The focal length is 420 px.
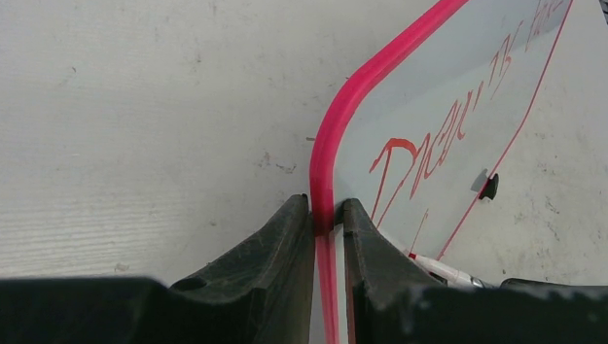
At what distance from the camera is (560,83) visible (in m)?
0.636

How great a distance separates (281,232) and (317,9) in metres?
0.398

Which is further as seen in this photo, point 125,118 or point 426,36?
point 125,118

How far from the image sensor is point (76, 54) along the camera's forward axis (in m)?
0.335

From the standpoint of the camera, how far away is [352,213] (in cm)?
12.1

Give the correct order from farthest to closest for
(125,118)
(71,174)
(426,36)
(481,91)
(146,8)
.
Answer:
(146,8)
(125,118)
(71,174)
(481,91)
(426,36)

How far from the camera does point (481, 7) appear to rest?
6.79 inches

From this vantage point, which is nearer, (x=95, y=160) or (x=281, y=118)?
(x=95, y=160)

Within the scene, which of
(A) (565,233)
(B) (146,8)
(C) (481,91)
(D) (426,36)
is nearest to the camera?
(D) (426,36)

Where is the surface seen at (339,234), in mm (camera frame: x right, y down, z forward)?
(12, 22, 145)

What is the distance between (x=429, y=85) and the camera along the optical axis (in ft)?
0.544

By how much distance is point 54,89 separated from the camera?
0.322 meters

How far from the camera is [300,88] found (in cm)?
41.5

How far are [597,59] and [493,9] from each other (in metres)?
0.705

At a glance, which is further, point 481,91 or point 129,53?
point 129,53

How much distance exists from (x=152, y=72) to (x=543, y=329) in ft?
1.208

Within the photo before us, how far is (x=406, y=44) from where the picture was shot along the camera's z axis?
0.427ft

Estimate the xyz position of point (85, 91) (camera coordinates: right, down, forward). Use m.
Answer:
(-0.165, -0.061, 0.330)

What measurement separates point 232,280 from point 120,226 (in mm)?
266

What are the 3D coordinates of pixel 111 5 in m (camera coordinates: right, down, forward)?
(-0.159, -0.138, 0.357)

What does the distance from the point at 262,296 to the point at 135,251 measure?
27.7 cm

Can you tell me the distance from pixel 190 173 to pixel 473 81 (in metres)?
0.228

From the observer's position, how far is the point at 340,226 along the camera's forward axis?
0.142 meters
